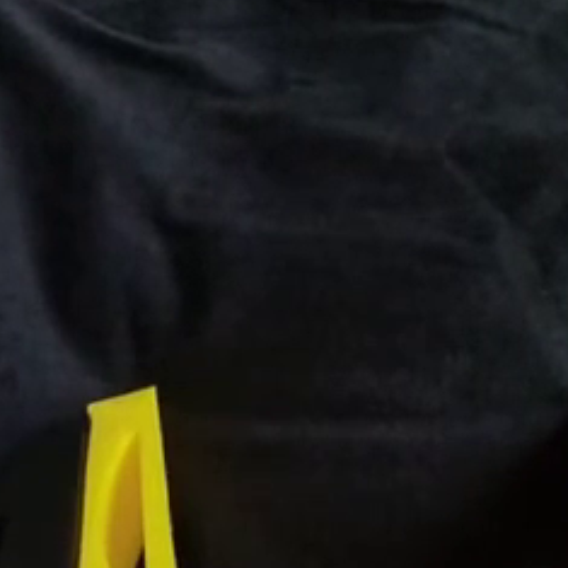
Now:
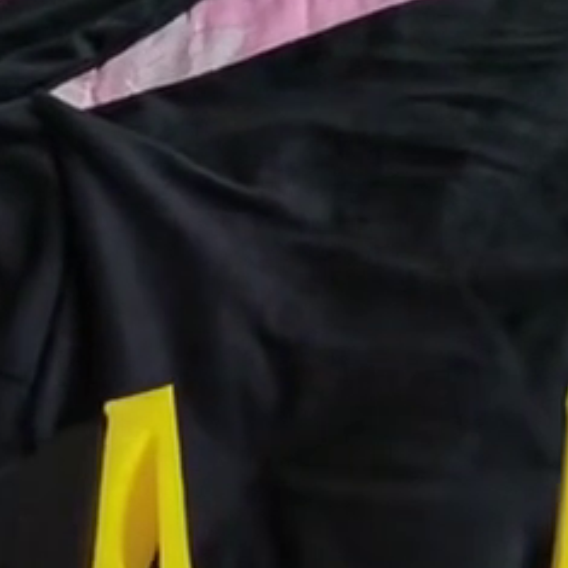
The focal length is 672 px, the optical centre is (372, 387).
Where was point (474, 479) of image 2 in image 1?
[467, 409]
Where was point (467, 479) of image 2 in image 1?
[456, 409]
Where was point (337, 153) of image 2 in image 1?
[278, 8]
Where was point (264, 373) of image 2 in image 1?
[159, 262]
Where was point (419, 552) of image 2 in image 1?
[382, 519]
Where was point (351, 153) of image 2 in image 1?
[297, 7]
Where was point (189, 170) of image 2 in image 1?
[87, 27]
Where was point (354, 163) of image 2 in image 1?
[299, 17]
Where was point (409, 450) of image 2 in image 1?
[367, 367]
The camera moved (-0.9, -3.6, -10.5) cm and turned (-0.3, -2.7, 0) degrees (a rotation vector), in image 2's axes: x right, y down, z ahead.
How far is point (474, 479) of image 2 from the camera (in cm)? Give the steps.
Match in image 1: (467, 409)
Lens distortion: small
With the camera's turn undone = (467, 409) rotated by (0.3, 2.7, 0) degrees = (500, 406)
Parallax in y = 406 - 479 = -73 px
Pixels from centre = 406 - 387 = 19 px
Depth = (focal length * move down - pixels from centre * move ahead) / parallax = (672 * (-3.6) - 19 * (-10.5)) / (-73) = (-2419.2 - (-199.5)) / (-73) = -2219.7 / (-73) = 30.4 cm
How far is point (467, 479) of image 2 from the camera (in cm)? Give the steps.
Match in image 1: (456, 409)
Lens distortion: small
With the camera's turn undone = (456, 409) rotated by (0.3, 2.7, 0) degrees = (488, 406)
Parallax in y = 406 - 479 = -73 px
Pixels from centre = 406 - 387 = 19 px
Depth = (focal length * move down - pixels from centre * move ahead) / parallax = (672 * (-3.6) - 19 * (-10.5)) / (-73) = (-2419.2 - (-199.5)) / (-73) = -2219.7 / (-73) = 30.4 cm
